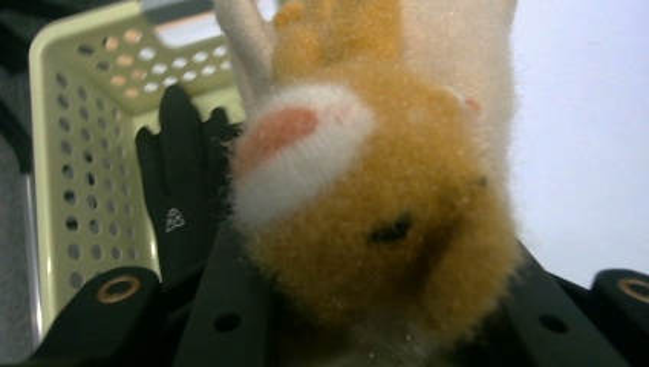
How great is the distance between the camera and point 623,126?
245mm

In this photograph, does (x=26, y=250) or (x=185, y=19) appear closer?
(x=26, y=250)

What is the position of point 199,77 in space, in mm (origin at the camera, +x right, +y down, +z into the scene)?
(-93, -80, 248)

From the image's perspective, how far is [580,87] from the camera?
254 mm

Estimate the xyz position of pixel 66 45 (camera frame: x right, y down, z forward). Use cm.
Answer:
(-15.5, -8.3, 19.7)

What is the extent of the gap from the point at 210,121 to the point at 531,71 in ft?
0.810

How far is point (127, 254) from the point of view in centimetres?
21.1

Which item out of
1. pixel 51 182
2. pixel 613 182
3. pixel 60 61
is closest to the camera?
pixel 51 182

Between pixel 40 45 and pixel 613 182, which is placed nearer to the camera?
pixel 40 45

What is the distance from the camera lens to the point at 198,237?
0.199 meters

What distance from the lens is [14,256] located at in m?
0.217

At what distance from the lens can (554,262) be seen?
223 millimetres

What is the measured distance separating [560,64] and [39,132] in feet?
1.166

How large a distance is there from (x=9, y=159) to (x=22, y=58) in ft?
0.276

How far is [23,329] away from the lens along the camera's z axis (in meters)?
0.207

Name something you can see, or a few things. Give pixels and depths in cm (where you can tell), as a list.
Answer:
- toy (383, 214)
- basket (78, 153): 19.6 cm
- black glove (179, 190): 20.8 cm

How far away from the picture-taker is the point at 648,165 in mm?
238

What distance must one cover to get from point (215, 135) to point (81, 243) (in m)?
0.097
